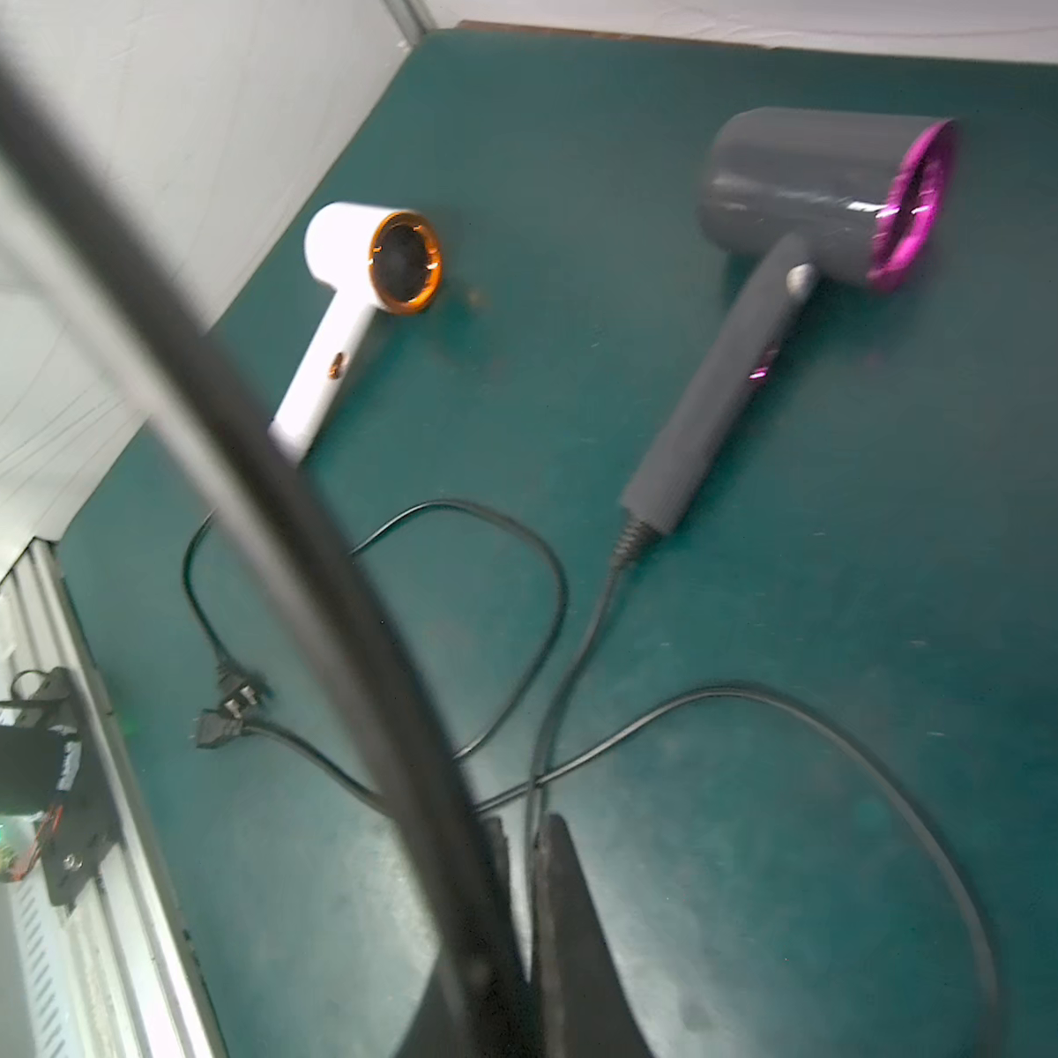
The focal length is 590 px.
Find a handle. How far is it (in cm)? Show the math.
Pixel: (678, 460)
Edge pixels: (642, 522), (806, 242)
Span in pixels = √((806 - 642)² + (522 - 242)²) = 324 px
Actual span ≈ 17.0 cm
Distance from the camera = focal length × actual span / span in pixels = 590 × 17.0 / 324 = 31.0 cm
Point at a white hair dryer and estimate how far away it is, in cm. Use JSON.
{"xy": [372, 248], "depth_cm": 47.9}
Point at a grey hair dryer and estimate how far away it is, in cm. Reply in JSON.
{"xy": [824, 185], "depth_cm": 31.5}
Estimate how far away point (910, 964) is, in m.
0.24
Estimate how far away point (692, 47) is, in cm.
50.7
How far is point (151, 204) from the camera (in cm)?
62.8
